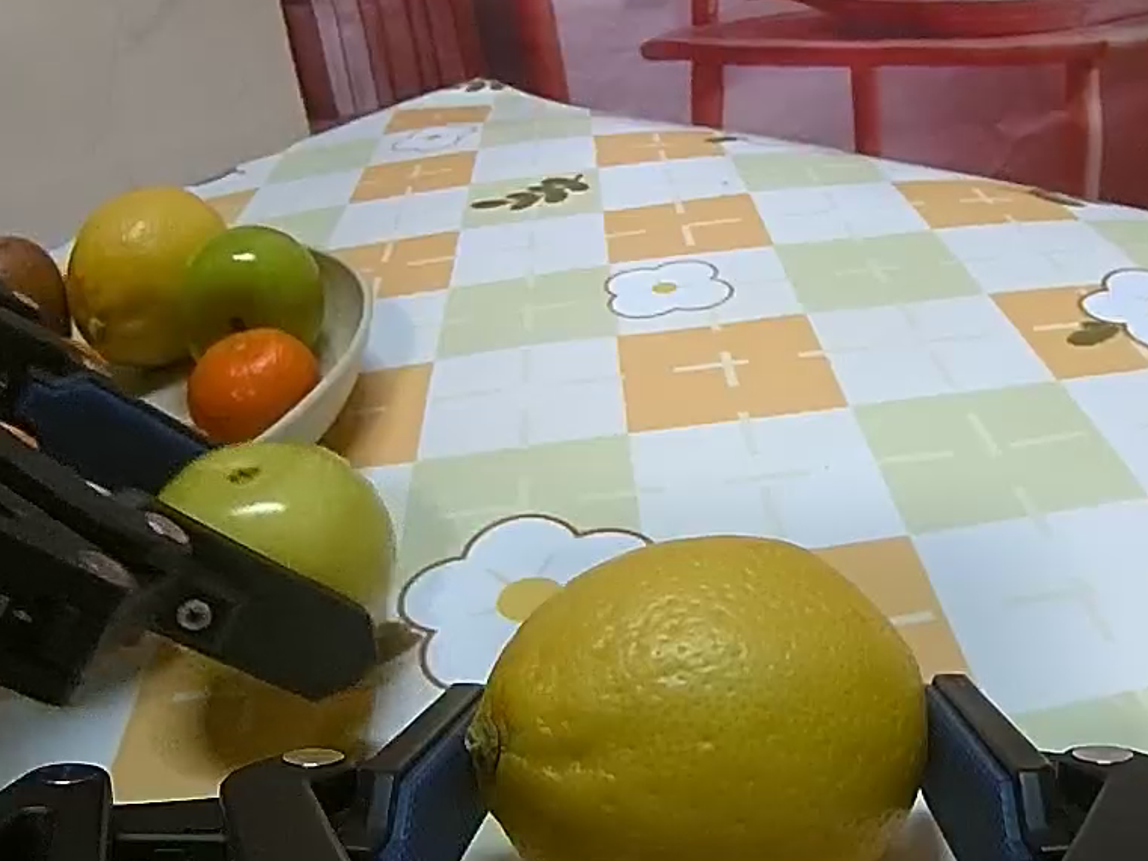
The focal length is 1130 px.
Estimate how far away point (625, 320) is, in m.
0.338
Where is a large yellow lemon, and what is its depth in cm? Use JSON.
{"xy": [709, 730], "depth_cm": 11.4}
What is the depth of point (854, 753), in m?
0.118
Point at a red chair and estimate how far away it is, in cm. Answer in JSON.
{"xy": [963, 49], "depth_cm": 83.8}
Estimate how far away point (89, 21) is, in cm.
103.9
